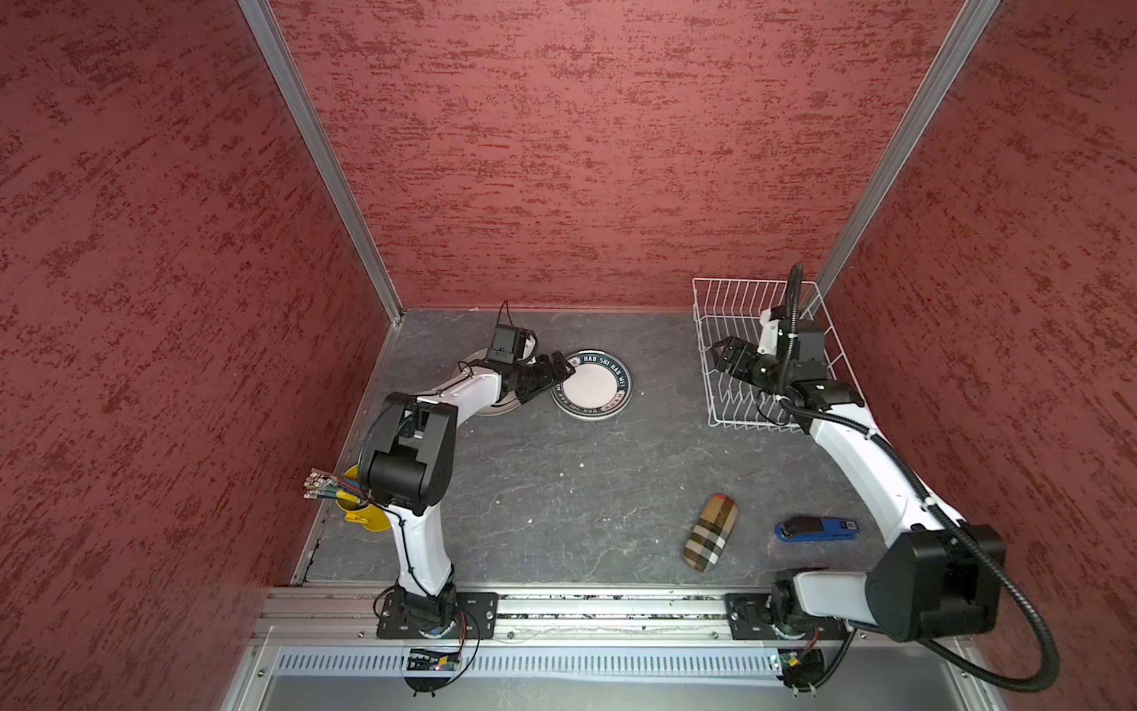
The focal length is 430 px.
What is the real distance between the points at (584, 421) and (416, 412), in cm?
50.1
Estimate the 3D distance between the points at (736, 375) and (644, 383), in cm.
35.5
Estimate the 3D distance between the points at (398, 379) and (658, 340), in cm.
69.1
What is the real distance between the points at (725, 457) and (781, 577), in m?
0.299
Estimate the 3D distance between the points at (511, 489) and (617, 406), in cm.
29.7
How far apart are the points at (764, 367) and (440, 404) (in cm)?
51.8
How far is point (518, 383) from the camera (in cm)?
84.4
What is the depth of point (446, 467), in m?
0.548
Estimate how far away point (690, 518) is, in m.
0.870
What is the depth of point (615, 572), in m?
0.804
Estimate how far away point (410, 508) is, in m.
0.538
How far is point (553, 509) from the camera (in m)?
0.878
